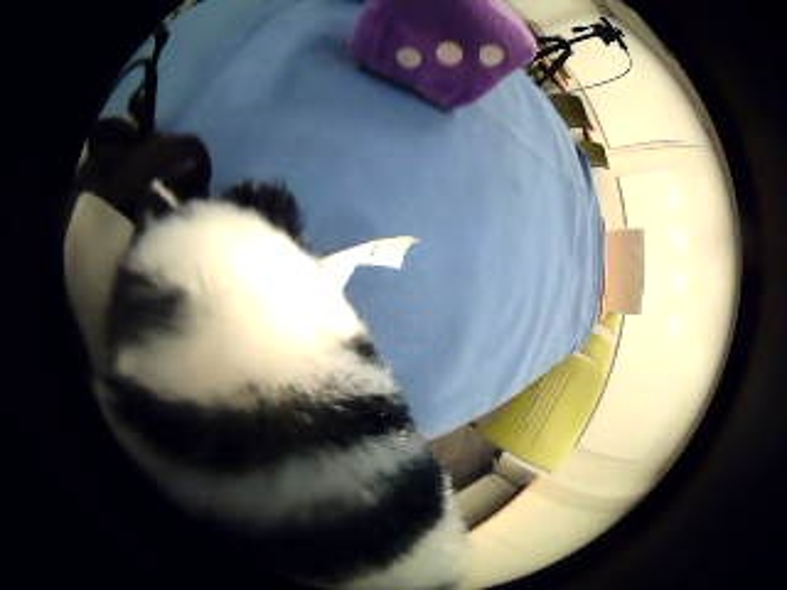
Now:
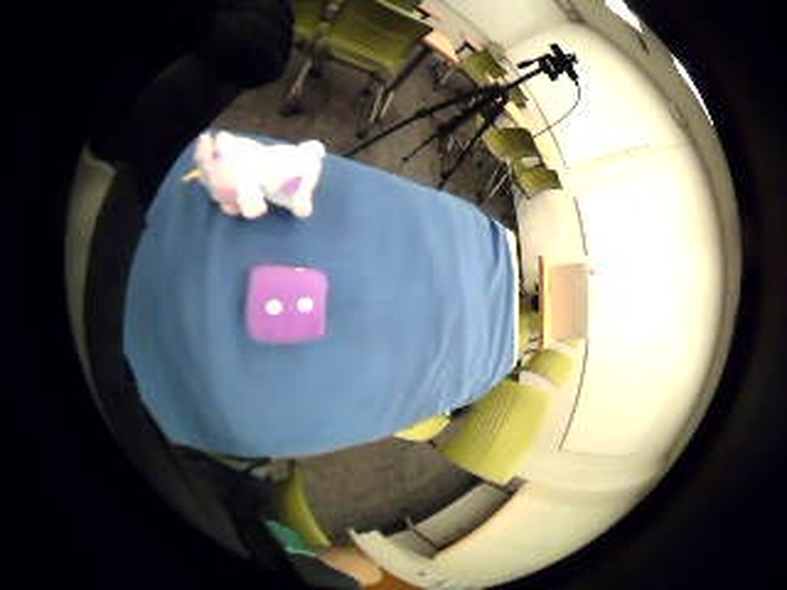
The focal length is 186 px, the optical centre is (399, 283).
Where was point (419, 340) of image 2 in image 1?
[562, 218]
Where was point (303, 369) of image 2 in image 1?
[448, 160]
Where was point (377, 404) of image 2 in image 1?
[536, 299]
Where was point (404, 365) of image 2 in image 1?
[556, 244]
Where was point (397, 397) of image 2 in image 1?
[550, 295]
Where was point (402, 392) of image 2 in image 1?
[554, 289]
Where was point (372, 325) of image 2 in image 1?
[526, 161]
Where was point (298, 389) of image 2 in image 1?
[434, 199]
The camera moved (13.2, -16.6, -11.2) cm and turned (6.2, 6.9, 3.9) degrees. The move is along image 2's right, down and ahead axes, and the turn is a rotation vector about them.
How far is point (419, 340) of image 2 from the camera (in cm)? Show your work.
Same point in image 1: (562, 218)
Lens distortion: too large to triangulate
Depth by eye ~ 30.5 cm
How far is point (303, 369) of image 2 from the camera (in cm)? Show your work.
Same point in image 1: (448, 160)
Lens distortion: too large to triangulate
Depth by eye ~ 20.5 cm
